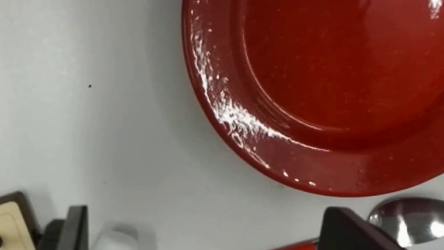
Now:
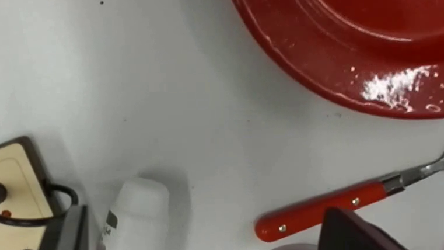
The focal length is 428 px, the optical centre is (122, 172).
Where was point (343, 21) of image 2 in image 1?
[285, 114]
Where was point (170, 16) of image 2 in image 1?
[145, 100]
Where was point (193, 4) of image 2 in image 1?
[165, 93]
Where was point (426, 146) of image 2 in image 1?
hidden
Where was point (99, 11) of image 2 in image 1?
[88, 93]
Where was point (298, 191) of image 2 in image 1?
[247, 247]
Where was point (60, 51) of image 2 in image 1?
[53, 124]
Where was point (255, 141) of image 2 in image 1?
[212, 204]
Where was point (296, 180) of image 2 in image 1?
[246, 237]
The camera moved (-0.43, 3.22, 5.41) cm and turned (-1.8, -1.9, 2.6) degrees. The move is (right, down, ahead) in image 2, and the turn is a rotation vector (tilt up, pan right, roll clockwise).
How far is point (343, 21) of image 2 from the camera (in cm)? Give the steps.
In image 1: (285, 114)
Lens distortion: small
Corrected for the turn = (285, 114) rotated by (1.8, 1.9, -2.6) degrees = (299, 92)
Parallax in y = 92 - 21 = 71 px
Pixels from centre = 92 - 172 = -80 px
Depth = (focal length · move down - pixels from centre · move ahead) / parallax = (428 · 3.22 - (-80) · 5.41) / 71 = (1378.16 - (-432.8)) / 71 = 1810.96 / 71 = 25.5 cm
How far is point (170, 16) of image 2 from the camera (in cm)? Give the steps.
In image 1: (145, 100)
Lens distortion: small
Corrected for the turn = (145, 100) rotated by (1.8, 1.9, -2.6) degrees = (156, 85)
Parallax in y = 85 - 16 = 69 px
Pixels from centre = 85 - 172 = -87 px
Depth = (focal length · move down - pixels from centre · move ahead) / parallax = (428 · 3.22 - (-87) · 5.41) / 69 = (1378.16 - (-470.67)) / 69 = 1848.83 / 69 = 26.8 cm
